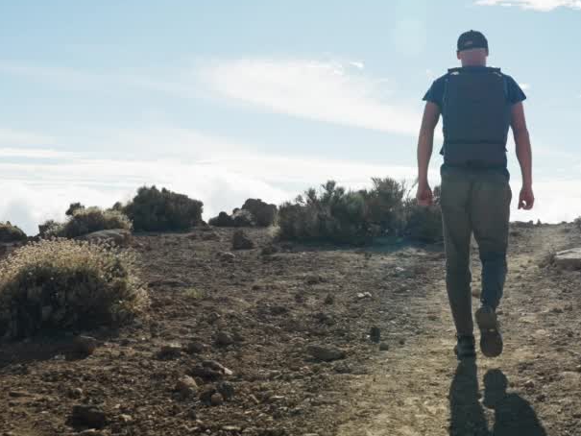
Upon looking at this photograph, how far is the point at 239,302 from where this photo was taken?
7.70 m

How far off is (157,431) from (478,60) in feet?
11.9

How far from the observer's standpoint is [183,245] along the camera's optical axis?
1279 cm

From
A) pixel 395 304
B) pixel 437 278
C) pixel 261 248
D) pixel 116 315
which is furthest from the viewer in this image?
pixel 261 248

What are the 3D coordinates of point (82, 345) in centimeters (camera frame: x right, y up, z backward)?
(-159, -99, -551)

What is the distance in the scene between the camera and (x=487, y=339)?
15.3 ft

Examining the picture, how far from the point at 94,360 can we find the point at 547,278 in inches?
275

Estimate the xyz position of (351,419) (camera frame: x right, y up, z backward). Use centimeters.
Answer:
(39, -127, -418)

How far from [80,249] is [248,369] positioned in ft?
8.14

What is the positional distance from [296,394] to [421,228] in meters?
10.2

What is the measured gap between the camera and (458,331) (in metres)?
5.32

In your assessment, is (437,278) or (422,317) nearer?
(422,317)

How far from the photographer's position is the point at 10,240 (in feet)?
44.8

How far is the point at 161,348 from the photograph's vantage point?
223 inches

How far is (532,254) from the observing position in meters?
12.7

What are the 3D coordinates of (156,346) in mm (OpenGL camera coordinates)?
(-1092, -1071, -5810)

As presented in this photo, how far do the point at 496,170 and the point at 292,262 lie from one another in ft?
20.1

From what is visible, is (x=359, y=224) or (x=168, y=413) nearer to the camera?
(x=168, y=413)

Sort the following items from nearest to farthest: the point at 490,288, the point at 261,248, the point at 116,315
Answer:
the point at 490,288 → the point at 116,315 → the point at 261,248

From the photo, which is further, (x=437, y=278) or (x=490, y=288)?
(x=437, y=278)

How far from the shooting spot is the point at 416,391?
15.3ft

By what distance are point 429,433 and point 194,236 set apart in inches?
417

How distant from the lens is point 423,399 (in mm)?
4481
